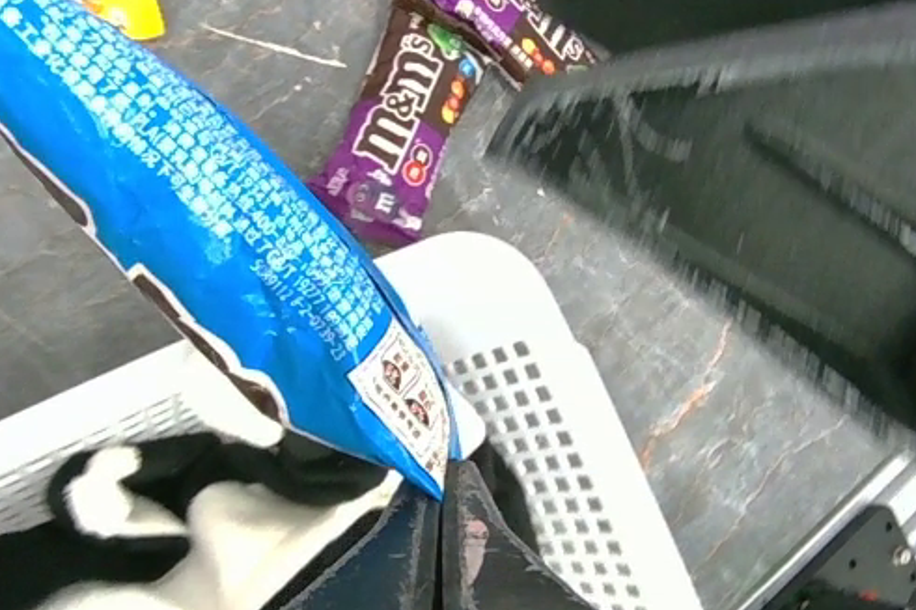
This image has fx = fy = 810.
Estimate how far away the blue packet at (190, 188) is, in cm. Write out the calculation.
Actual span ≈ 2.5 cm
Edges: (116, 263), (248, 131)
Apparent span = √((248 − 116)² + (263 − 131)²) = 187 px
Distance from the camera = focal length × actual span ÷ apparent span = 810 × 2.5 ÷ 187 = 10.8 cm
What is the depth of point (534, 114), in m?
0.114
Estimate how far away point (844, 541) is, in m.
0.503
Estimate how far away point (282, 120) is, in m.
0.385
